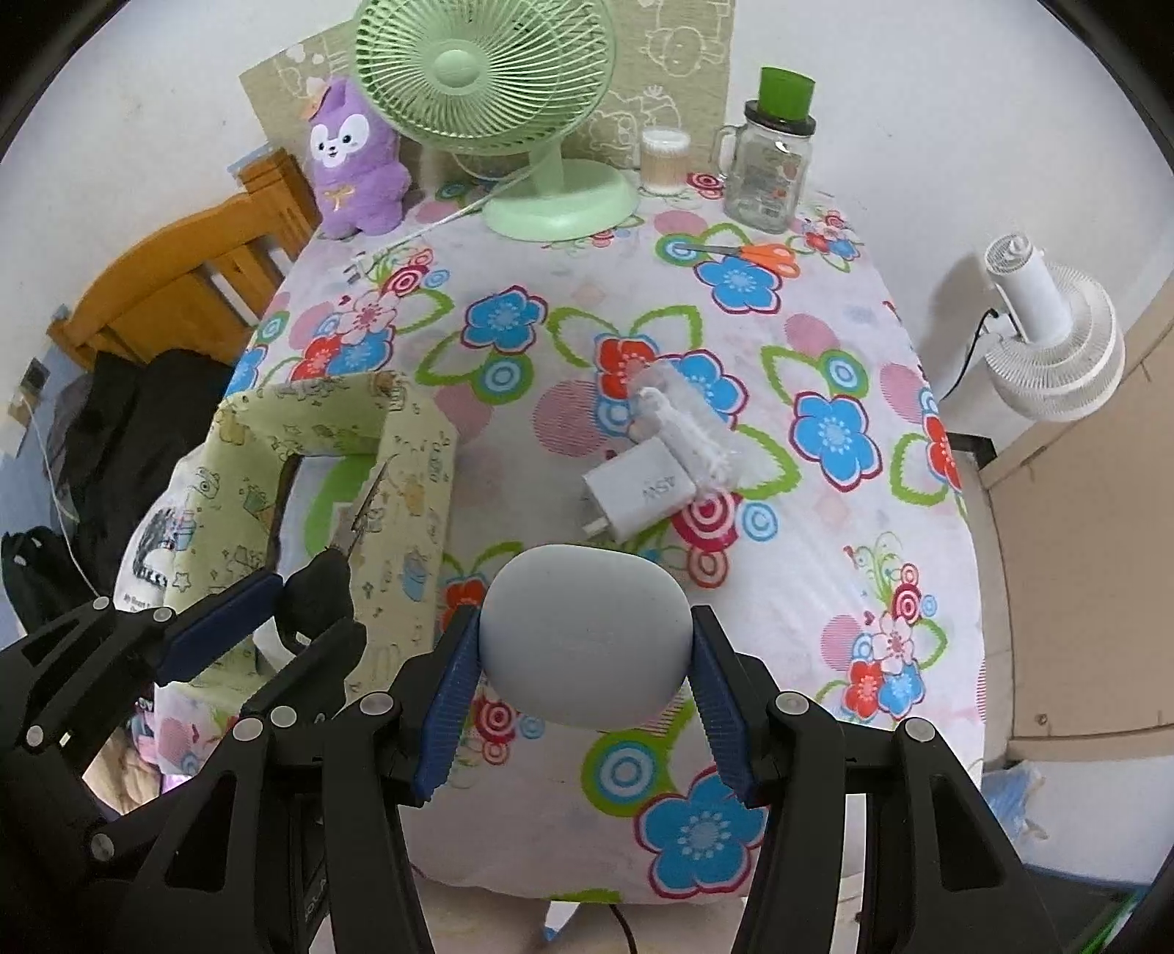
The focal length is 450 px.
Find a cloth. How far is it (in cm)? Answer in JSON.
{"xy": [833, 568], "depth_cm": 26.8}
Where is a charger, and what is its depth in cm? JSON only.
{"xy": [642, 485], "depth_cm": 27.1}
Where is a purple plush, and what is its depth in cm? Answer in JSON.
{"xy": [360, 177], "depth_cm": 37.2}
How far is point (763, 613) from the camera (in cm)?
26.2
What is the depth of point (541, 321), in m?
0.36
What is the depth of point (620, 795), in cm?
22.7
